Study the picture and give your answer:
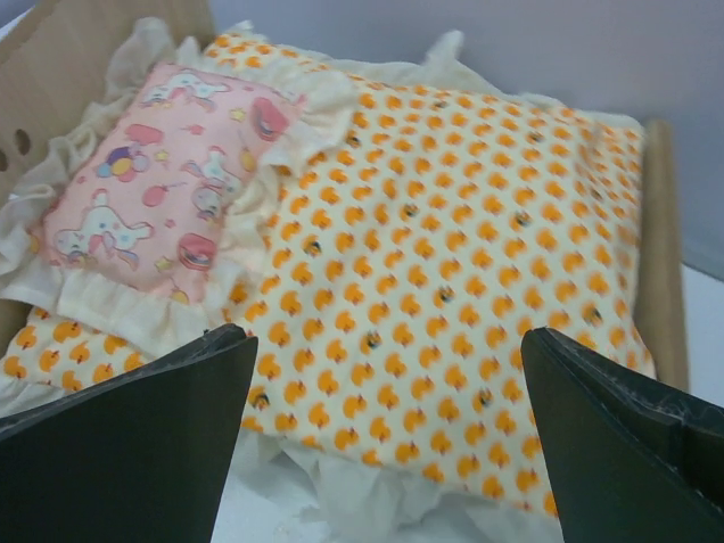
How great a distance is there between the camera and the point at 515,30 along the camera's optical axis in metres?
0.486

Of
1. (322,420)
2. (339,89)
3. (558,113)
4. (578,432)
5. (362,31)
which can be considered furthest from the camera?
(362,31)

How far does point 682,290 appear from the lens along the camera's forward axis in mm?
378

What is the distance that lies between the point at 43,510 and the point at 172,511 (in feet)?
0.126

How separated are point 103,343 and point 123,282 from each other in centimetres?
4.2

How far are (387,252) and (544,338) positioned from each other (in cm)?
25.3

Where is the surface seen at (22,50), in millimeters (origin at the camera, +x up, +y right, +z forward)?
(138, -212, 320)

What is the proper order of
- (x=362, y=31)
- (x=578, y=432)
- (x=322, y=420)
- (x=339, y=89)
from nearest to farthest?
1. (x=578, y=432)
2. (x=322, y=420)
3. (x=339, y=89)
4. (x=362, y=31)

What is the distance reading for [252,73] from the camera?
46.4cm

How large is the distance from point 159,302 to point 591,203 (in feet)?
1.067

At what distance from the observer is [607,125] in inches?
18.88

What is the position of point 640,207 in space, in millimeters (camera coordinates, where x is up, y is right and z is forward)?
(56, 244, 414)

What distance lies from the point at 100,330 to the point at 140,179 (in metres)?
0.107

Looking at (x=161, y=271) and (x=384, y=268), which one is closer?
(x=161, y=271)

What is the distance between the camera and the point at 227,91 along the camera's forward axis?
388 mm

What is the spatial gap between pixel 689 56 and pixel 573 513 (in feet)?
1.550

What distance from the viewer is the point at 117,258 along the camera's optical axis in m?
0.345

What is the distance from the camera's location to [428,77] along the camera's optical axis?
1.633 ft

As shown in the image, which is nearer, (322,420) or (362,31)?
(322,420)

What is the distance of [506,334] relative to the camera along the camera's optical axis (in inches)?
13.64

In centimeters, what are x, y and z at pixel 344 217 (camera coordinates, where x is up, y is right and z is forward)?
(4.0, -1.2, 37.0)

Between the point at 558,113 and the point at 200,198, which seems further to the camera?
the point at 558,113

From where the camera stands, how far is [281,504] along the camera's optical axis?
16.97 inches
